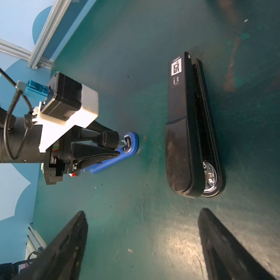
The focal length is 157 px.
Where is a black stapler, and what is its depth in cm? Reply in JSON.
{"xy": [190, 135], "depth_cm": 14.3}
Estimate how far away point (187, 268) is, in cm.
17.4
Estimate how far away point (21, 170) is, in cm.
70.4
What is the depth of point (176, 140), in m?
0.147
